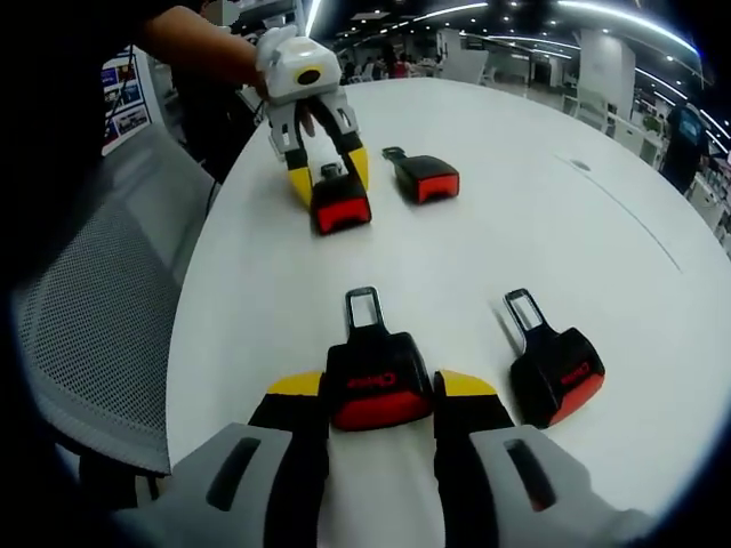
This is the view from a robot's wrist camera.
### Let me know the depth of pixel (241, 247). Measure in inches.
roughly 9.0 in

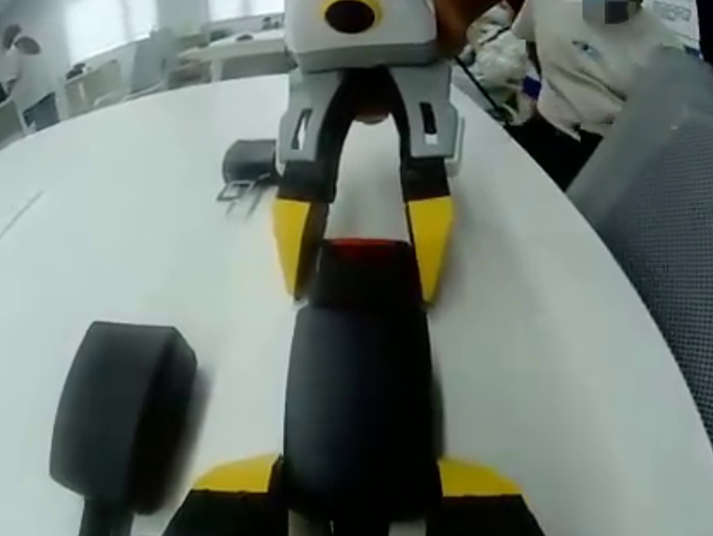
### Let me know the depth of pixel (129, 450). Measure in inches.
roughly 3.9 in

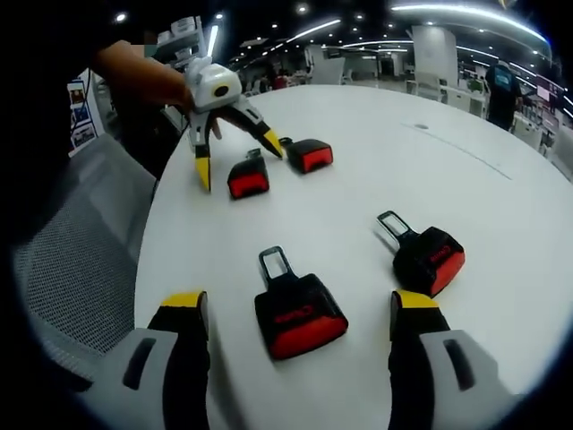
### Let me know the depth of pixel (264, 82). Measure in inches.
roughly 133.0 in

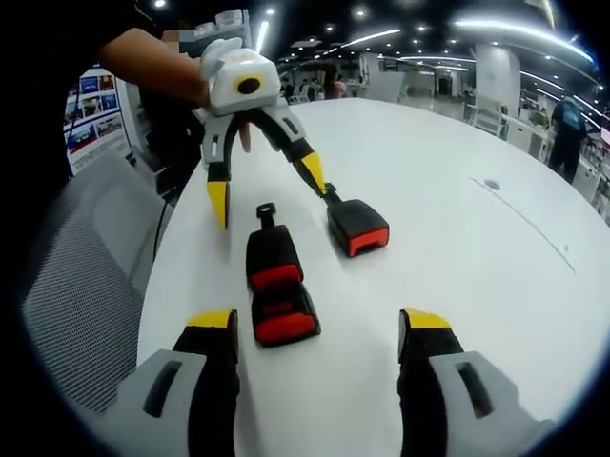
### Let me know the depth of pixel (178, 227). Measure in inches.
roughly 11.7 in

